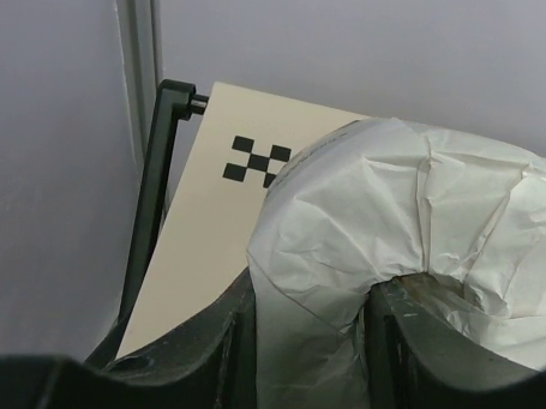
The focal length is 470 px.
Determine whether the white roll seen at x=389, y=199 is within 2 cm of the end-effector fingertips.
No.
